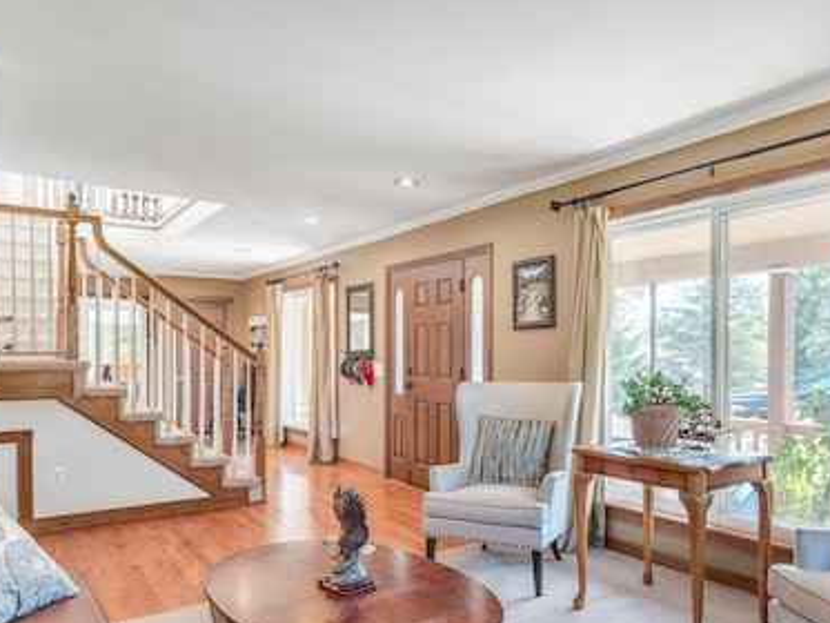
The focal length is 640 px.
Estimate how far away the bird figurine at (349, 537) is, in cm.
199.1
